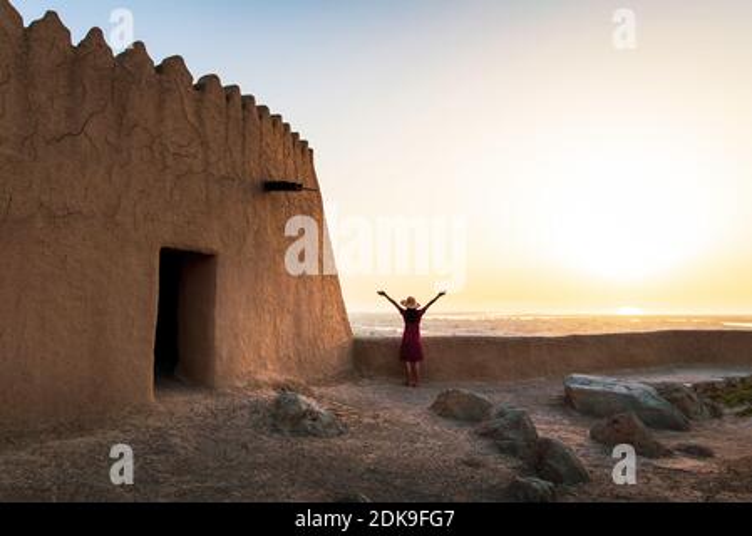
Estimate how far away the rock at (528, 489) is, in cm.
518.8
